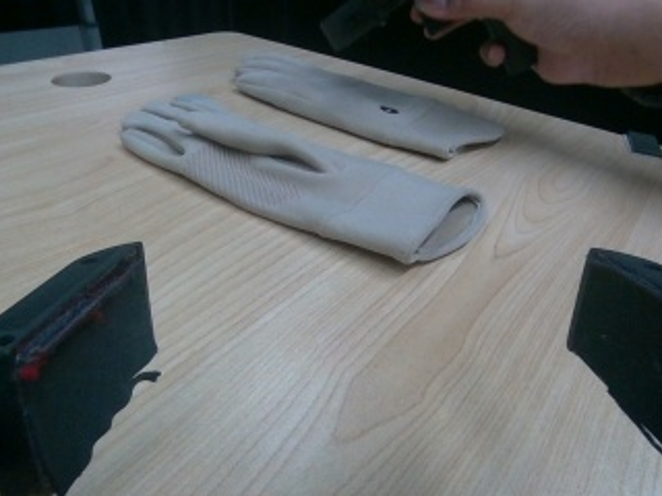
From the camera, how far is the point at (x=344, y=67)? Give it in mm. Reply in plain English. From the lens, the point at (x=344, y=67) is about 489 millimeters away.
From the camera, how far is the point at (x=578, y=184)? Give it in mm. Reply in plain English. From the lens, the point at (x=578, y=184) is about 299 millimeters away.
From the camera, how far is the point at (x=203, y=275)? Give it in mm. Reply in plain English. From the lens, the point at (x=203, y=275) is about 196 millimeters away.
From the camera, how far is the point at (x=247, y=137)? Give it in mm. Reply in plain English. From the lens, the point at (x=247, y=137) is about 270 millimeters away.
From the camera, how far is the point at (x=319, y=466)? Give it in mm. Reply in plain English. From the lens, the point at (x=319, y=466) is about 132 millimeters away.
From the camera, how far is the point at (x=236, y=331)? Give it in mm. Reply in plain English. From the lens, the point at (x=236, y=331) is about 172 millimeters away.
